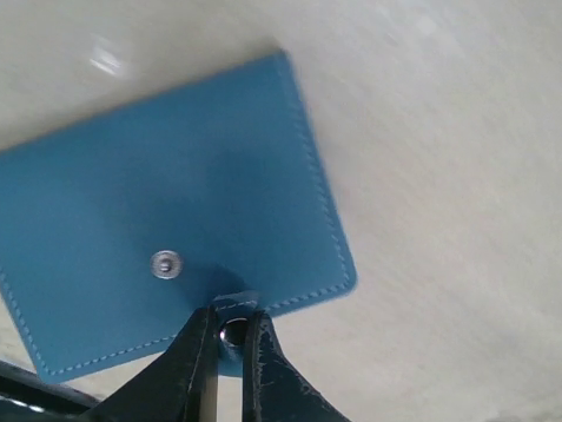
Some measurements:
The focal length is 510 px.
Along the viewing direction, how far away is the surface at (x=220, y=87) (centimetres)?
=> approximately 14.8cm
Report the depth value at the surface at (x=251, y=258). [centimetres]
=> approximately 15.8cm
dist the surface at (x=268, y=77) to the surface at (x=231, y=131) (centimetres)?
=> approximately 1.9cm
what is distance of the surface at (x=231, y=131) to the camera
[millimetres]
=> approximately 149mm
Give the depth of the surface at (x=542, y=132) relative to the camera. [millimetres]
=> approximately 183mm
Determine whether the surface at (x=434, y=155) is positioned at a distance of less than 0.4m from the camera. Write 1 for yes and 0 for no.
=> 1
